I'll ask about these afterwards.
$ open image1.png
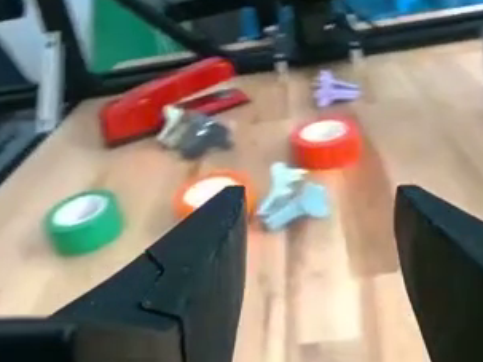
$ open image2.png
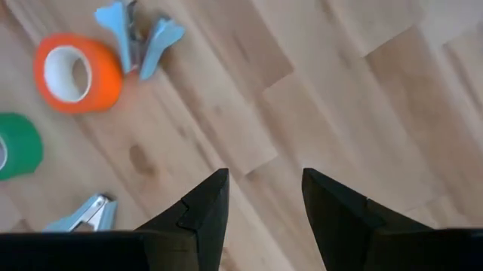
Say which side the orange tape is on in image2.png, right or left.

left

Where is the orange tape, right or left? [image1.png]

right

